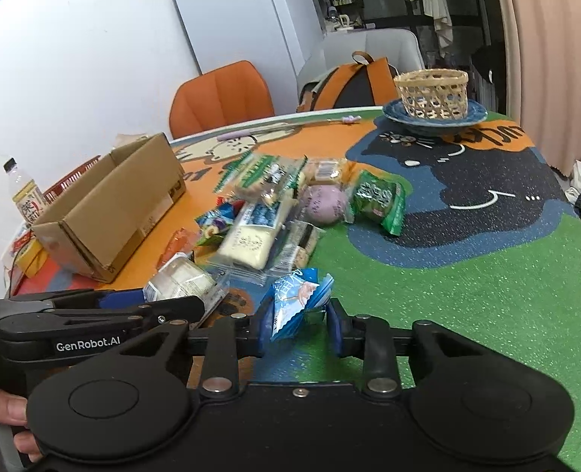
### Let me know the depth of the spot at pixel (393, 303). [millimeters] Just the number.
174

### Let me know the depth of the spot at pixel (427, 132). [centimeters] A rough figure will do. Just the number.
33

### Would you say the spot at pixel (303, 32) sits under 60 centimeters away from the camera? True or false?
False

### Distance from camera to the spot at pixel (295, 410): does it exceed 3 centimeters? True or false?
True

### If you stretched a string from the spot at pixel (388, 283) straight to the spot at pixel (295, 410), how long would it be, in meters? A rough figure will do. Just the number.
0.15

